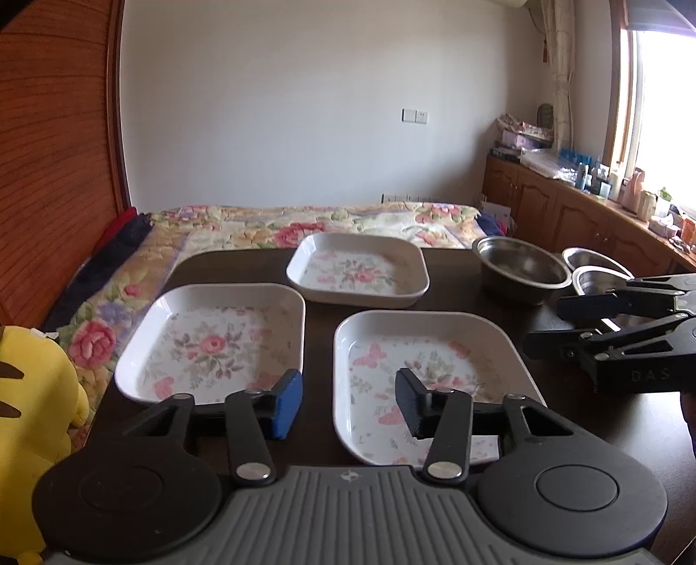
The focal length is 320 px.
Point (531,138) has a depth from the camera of 1712mm.
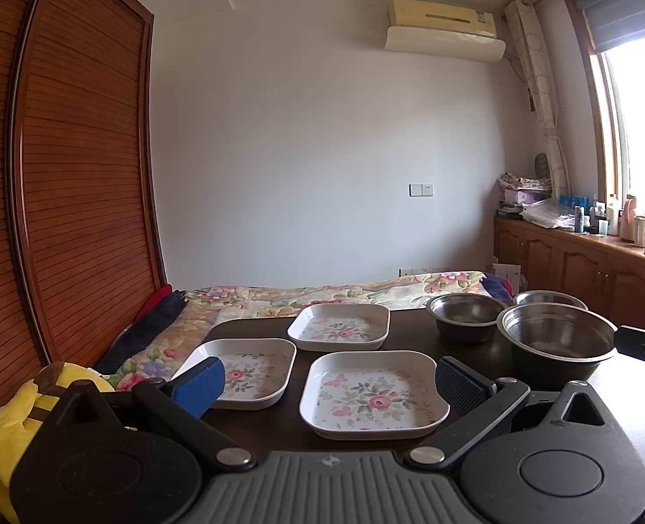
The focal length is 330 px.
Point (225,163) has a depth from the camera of 2168mm.
